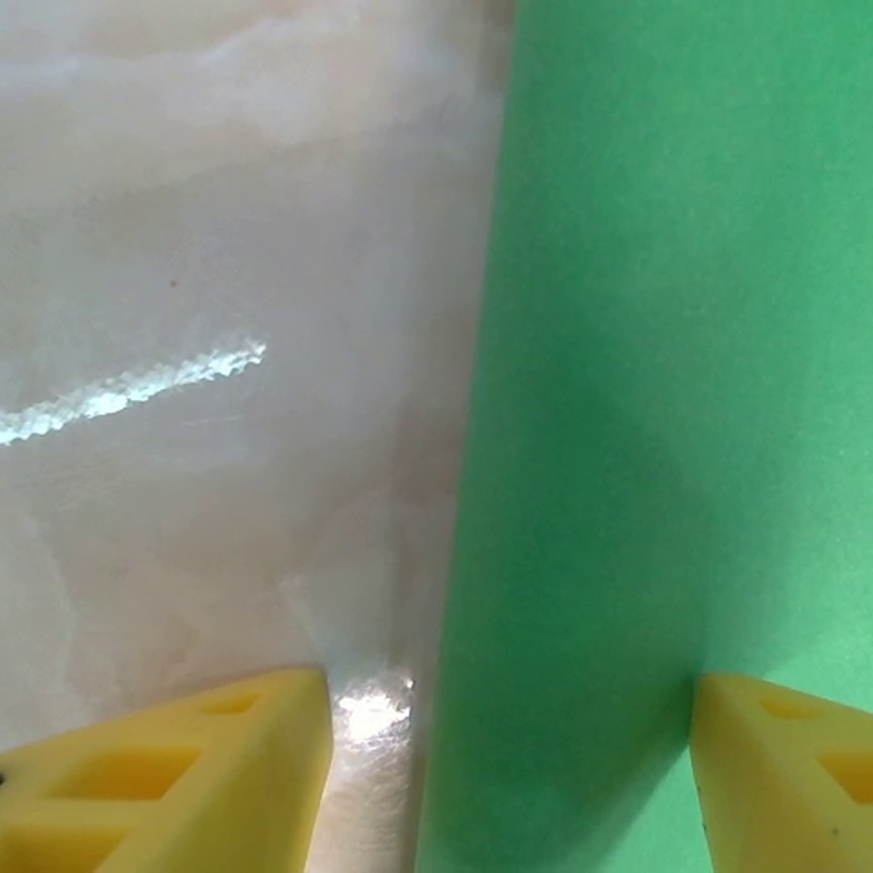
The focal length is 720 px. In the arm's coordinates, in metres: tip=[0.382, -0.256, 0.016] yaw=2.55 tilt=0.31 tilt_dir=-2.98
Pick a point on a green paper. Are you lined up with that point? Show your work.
Green paper: pixel (784, 391)
Where the gripper would land: (508, 697)
Offset right in the picture ≈ 0.035 m
Offset up in the picture ≈ 0.041 m
Picture right, in the arm's axes = (cos(yaw), sin(yaw)) = (cos(2.55), sin(2.55)) = (-0.830, 0.558)
Picture up, in the arm's axes = (-sin(yaw), cos(yaw)) = (-0.558, -0.830)
Move = offset right × picture right + offset up × picture up = 0.035 × (-0.830, 0.558) + 0.041 × (-0.558, -0.830) = (-0.052, -0.014) m
Target = tip + move = (0.382, -0.256) + (-0.052, -0.014) = (0.330, -0.270) m
Length of the move = √((-0.052)² + (-0.014)²) = 0.054 m
Lined up (within 0.02 m)? 0.054 ≥ 0.02, so no
